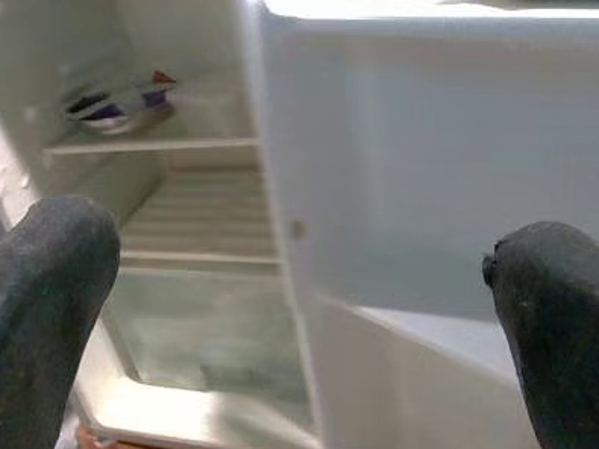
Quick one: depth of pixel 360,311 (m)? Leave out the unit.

0.43

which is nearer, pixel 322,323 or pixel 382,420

pixel 322,323

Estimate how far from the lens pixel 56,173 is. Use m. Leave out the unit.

0.76

